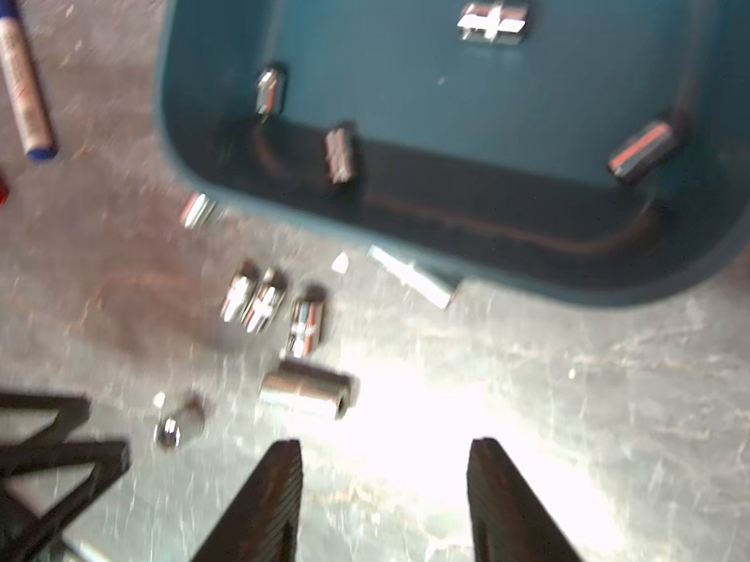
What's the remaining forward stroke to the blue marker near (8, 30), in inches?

11.8 in

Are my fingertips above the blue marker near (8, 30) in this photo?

No

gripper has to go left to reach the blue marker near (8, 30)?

Yes

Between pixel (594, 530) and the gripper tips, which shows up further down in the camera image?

Pixel (594, 530)

